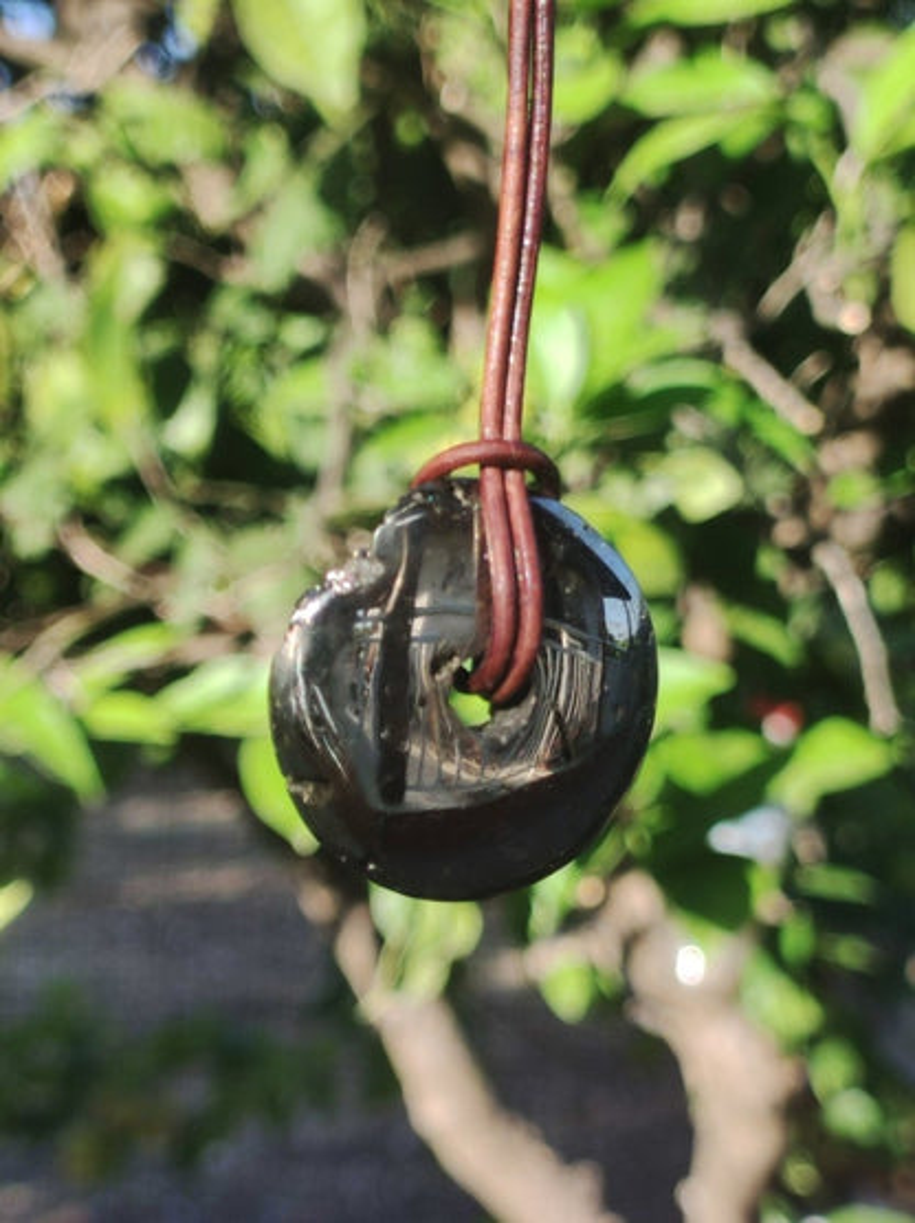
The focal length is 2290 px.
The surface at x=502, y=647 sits 48.9 cm from the camera.
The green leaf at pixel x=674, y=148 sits 71.9 cm from the camera.
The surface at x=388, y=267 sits 90.9 cm from the camera.
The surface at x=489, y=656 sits 49.0 cm from the camera.
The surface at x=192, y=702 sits 68.9 cm from the camera.
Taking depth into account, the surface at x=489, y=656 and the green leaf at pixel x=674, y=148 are 28.3 cm apart.
